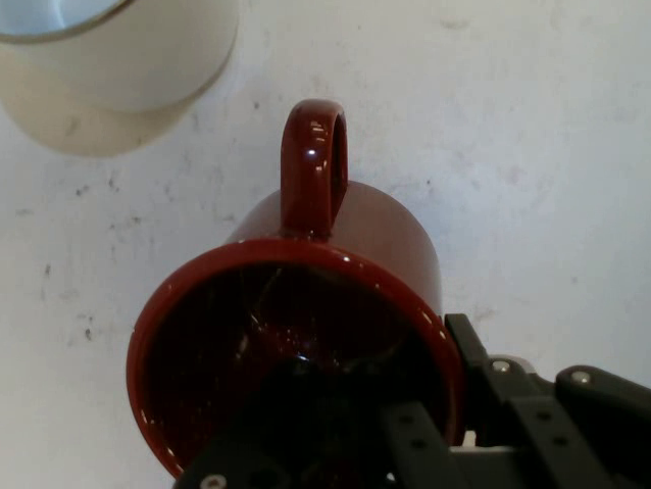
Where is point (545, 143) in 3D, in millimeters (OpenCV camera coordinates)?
(98, -45, 276)

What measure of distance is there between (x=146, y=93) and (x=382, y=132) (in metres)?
0.104

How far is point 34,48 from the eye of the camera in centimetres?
19.9

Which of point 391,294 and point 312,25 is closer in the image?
point 391,294

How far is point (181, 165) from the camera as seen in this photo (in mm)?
289

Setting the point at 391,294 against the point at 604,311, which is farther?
the point at 604,311

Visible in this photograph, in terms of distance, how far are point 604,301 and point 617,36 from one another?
0.118 metres

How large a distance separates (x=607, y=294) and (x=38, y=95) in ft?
0.905

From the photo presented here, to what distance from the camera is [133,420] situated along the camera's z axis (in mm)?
285

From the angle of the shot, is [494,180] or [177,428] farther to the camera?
[494,180]

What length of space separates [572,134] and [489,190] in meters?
0.044

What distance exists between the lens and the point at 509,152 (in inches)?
10.89

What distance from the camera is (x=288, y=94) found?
0.287 m

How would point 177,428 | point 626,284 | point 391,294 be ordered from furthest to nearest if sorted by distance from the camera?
point 626,284 > point 177,428 > point 391,294

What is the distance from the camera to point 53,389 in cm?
28.8

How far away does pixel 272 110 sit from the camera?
11.29 inches

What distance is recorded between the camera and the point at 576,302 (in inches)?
10.65

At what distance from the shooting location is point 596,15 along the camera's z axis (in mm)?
277

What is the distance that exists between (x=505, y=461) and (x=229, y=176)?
20.8cm

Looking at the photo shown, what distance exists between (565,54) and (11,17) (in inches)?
9.70

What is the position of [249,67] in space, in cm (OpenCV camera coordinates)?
(-3.5, -8.3, 28.9)

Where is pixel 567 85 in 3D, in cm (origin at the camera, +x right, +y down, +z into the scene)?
(10.8, -7.1, 27.6)

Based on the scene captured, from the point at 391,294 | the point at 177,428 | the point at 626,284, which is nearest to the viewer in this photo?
the point at 391,294
